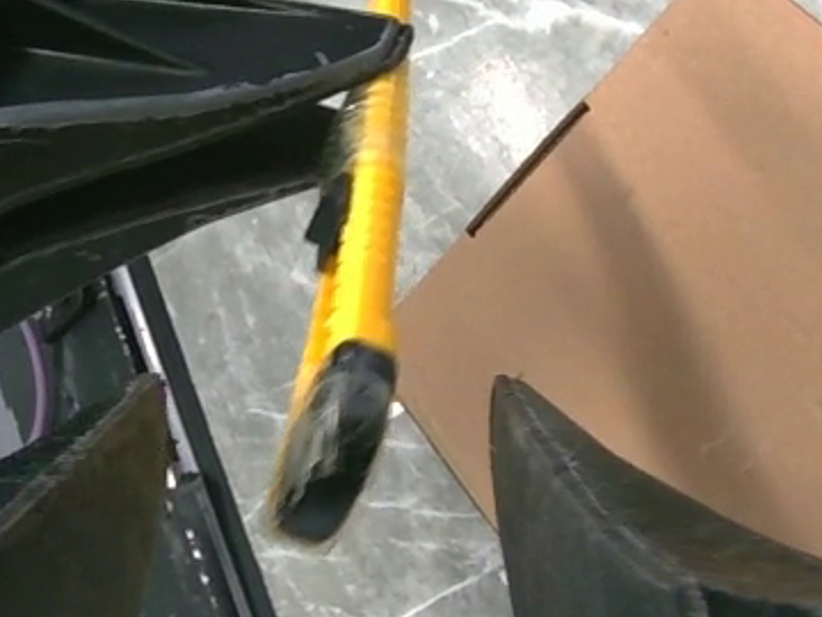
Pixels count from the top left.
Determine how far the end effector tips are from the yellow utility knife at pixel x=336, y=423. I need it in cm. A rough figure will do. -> Around 3 cm.
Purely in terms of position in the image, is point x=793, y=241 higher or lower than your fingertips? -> Higher.
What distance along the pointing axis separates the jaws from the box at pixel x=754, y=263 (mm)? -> Around 91 mm.
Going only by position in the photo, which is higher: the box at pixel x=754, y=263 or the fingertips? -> The box at pixel x=754, y=263.
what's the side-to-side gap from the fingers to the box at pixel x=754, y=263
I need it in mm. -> Right: 120 mm.
